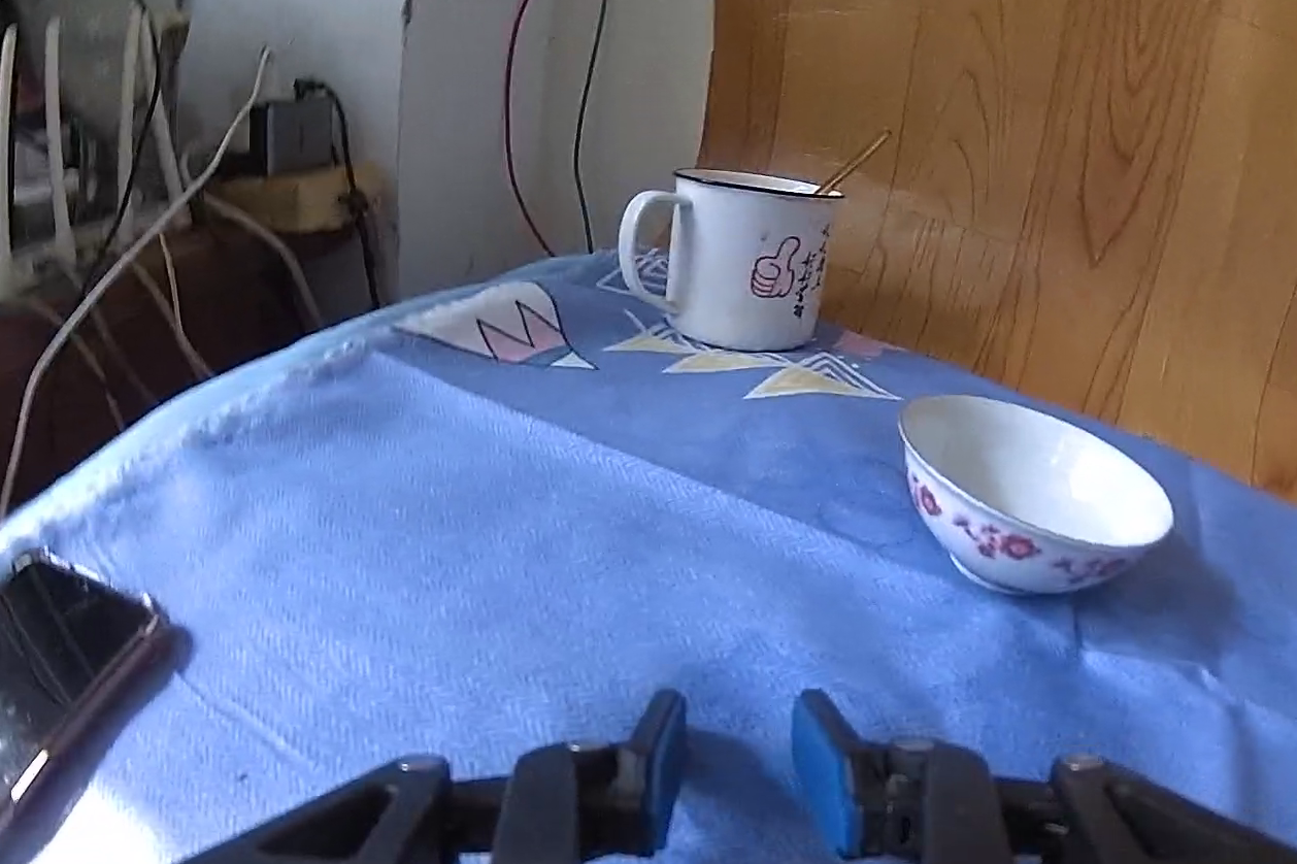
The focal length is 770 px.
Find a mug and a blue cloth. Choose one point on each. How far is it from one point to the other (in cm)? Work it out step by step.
Mug: at (745, 238), depth: about 35.0 cm
Blue cloth: at (402, 541), depth: about 20.4 cm
Difference in the image plane: about 17.2 cm
Depth difference = 35.0 - 20.4 = 14.6 cm
Straight-line distance = sqrt(difference in the image plane^2 + depth difference^2) = sqrt(17.2^2 + 14.6^2) = 22.6 cm
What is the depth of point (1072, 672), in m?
0.197
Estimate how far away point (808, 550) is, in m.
0.227
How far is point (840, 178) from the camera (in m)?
0.459
